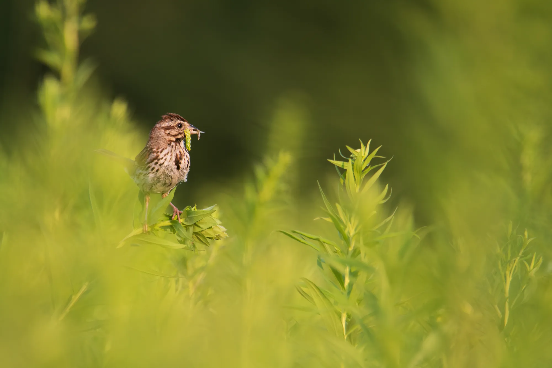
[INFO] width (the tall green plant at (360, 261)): 3.7 inches
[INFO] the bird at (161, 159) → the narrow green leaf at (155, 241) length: 10.3 inches
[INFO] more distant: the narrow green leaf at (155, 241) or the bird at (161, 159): the bird
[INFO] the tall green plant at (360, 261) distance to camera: 25.1 inches
